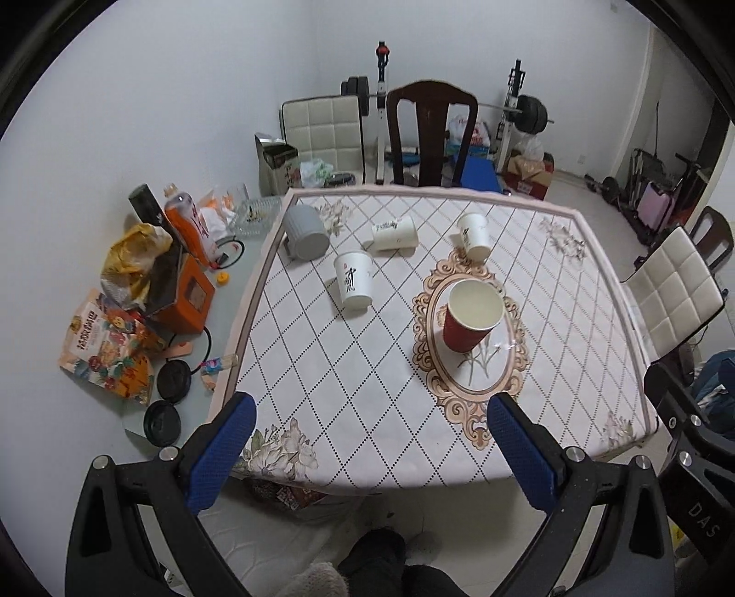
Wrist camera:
the red cup at (x=469, y=317) depth (from camera): 373 millimeters.
lens-to-point at (x=211, y=185) distance: 725 millimeters.
estimated depth of the point at (x=200, y=407): 418 millimeters.
3D distance between the red cup at (x=469, y=317) and the point at (x=443, y=218): 360 millimeters.
the point at (x=156, y=396) distance from the point at (x=374, y=223): 610 millimeters.
depth to the point at (x=374, y=223): 640 millimeters.
closer to viewer the point at (x=443, y=218) vs the point at (x=156, y=396): The point at (x=156, y=396).
